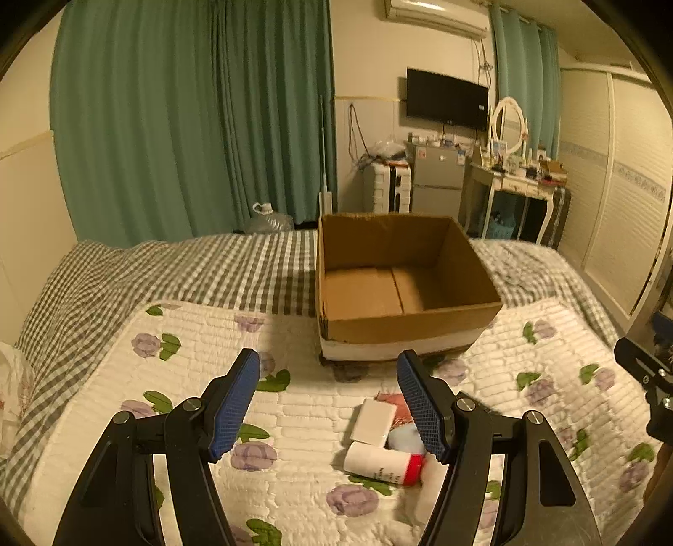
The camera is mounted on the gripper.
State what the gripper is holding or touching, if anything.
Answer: It doesn't appear to be holding anything.
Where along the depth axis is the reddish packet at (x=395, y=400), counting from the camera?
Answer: roughly 11.3 inches
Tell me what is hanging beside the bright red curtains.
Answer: The curtains are green, not red; a TV hangs on the wall beside them.
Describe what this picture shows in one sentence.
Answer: A gripper's two open jaws reach over a bed with a floral quilt, where an open cardboard box and a few small items sit, with green curtains, a TV and a dressing table in the background.
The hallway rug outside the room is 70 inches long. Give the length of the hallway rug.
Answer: 70 inches
